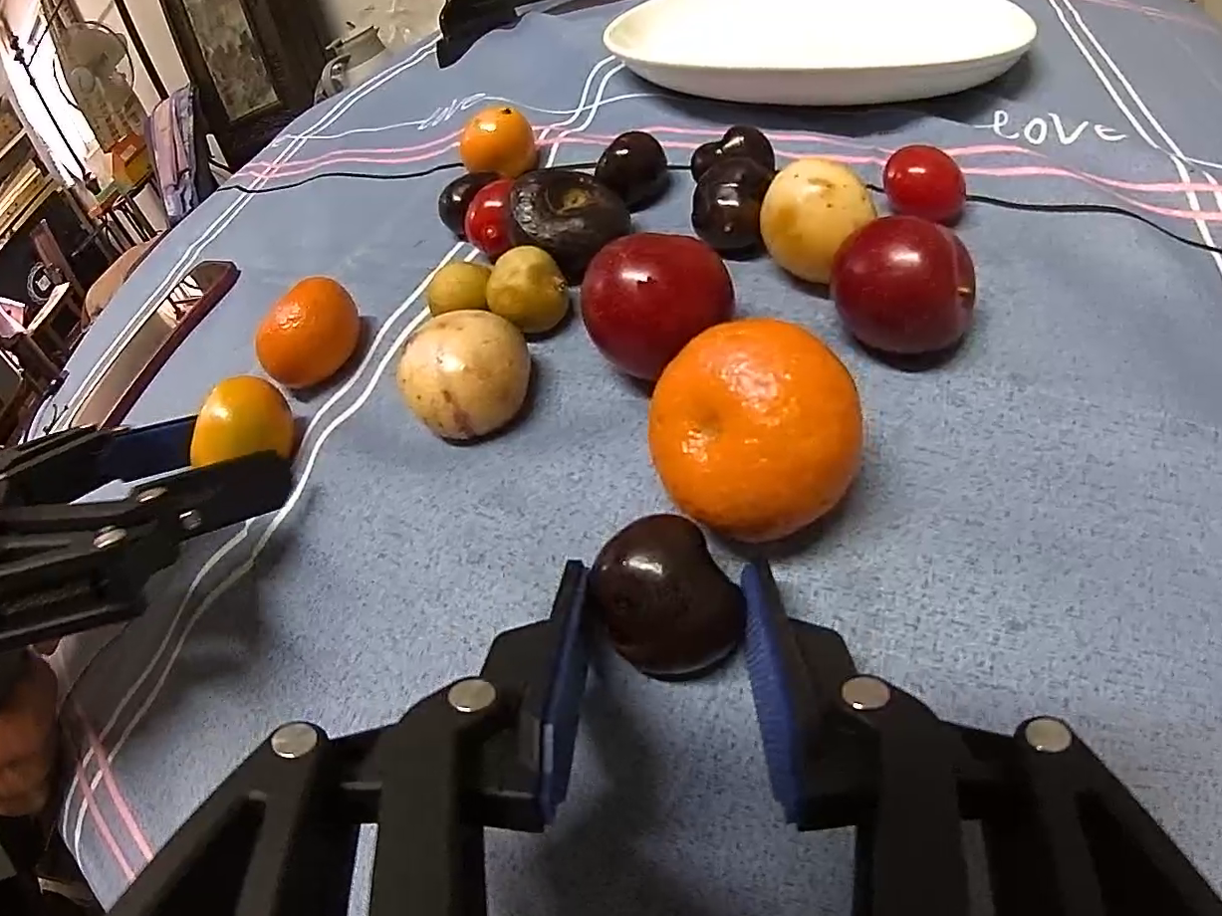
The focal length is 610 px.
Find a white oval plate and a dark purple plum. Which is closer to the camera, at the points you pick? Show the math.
White oval plate: pixel (820, 34), depth ≈ 32.3 cm
Dark purple plum: pixel (664, 592), depth ≈ 10.7 cm
Compare the depths: 10.7 < 32.3
Closer to the camera: dark purple plum
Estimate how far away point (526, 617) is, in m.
0.13
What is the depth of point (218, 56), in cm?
115.3
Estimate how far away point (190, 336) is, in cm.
27.9
